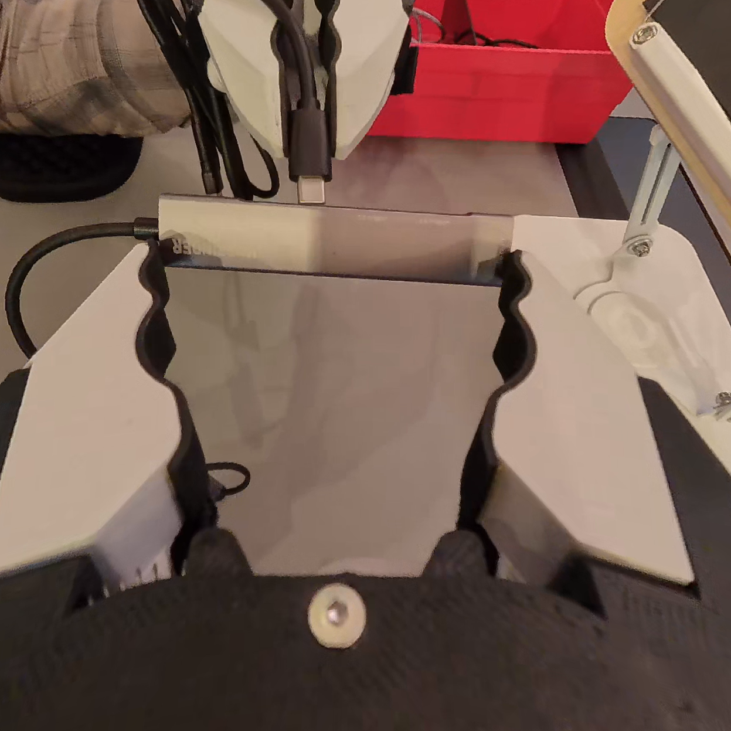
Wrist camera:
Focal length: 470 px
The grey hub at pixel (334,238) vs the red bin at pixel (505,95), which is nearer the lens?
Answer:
the grey hub
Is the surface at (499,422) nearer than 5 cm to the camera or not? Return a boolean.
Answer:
false
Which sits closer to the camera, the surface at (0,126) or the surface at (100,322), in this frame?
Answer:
the surface at (100,322)
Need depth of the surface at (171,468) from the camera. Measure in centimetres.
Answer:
about 7.0 cm
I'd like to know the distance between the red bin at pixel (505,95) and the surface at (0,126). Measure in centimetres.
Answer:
about 43.8 cm
